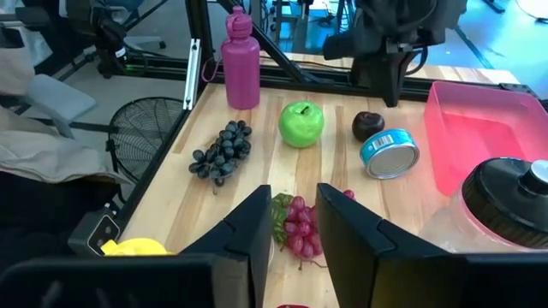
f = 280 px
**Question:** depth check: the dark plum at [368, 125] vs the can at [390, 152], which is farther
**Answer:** dark plum

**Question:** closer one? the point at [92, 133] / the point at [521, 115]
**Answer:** point at [521, 115]

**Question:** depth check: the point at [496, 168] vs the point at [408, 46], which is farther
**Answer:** point at [408, 46]

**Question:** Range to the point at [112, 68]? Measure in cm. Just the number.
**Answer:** 67.5

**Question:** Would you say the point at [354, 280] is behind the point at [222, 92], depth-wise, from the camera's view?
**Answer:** no

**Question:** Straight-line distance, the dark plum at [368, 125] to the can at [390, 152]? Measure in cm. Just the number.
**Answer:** 9.4

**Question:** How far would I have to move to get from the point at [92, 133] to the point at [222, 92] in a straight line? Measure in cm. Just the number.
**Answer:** 152.9

